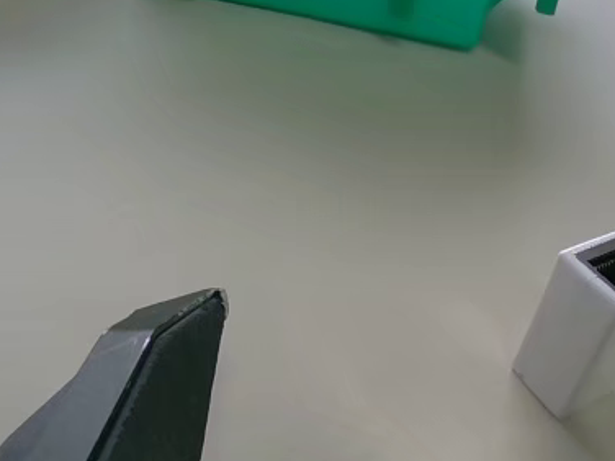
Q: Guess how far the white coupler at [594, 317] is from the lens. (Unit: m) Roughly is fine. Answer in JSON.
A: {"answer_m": 0.11}
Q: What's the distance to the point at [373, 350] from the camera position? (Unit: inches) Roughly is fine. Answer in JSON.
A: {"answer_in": 6}
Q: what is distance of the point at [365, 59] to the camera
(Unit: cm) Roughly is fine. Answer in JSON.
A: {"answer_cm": 25}
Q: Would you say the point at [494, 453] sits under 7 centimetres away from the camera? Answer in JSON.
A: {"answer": false}
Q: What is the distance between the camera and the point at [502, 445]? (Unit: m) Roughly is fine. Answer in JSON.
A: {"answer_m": 0.13}
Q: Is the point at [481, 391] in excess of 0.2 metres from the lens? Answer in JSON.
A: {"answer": false}
